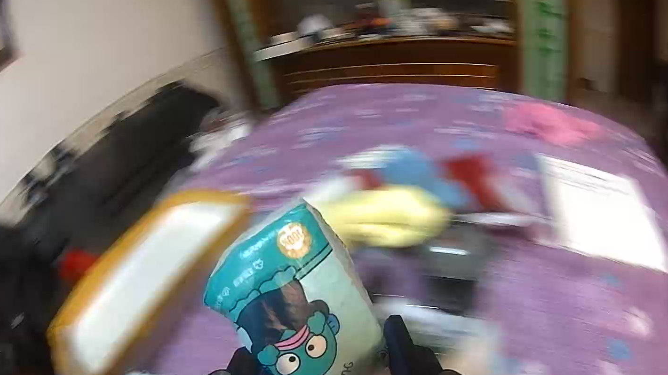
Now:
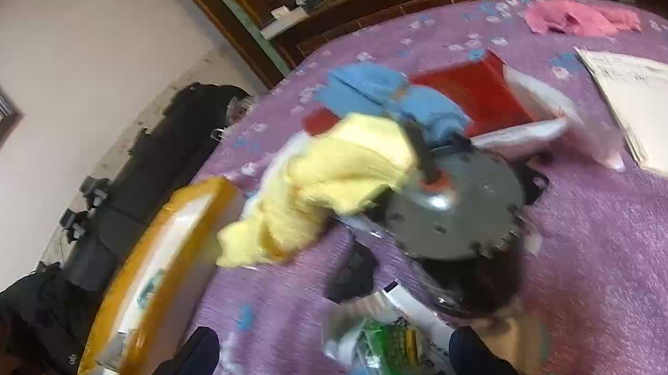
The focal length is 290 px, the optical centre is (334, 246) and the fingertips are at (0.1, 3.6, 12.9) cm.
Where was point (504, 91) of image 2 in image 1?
[482, 183]
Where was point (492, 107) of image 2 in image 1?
[474, 196]
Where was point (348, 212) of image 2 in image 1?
[388, 246]
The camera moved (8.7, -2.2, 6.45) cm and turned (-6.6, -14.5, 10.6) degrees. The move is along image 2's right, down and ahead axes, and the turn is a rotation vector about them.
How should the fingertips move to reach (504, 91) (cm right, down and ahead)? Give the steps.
Same point in image 1: (482, 183)
Lens distortion: too large to triangulate
Estimated depth ≈ 15.9 cm
Right of the camera ≈ 12.2 cm
Down from the camera ≈ -11.1 cm
Offset = (right, down, depth) − fingertips = (12.2, -11.1, 15.9) − (0.1, 3.6, 12.9) = (12.1, -14.7, 3.0) cm
Would closing now pinch that exact spot? no
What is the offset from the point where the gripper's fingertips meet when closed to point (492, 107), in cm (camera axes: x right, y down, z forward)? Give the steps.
Same point in image 1: (474, 196)
Lens distortion: too large to triangulate
Estimated depth ≈ 15.0 cm
Right of the camera ≈ 10.1 cm
Down from the camera ≈ -8.9 cm
Offset = (right, down, depth) − fingertips = (10.1, -8.9, 15.0) − (0.1, 3.6, 12.9) = (10.0, -12.5, 2.1) cm
Would closing now pinch that exact spot? no
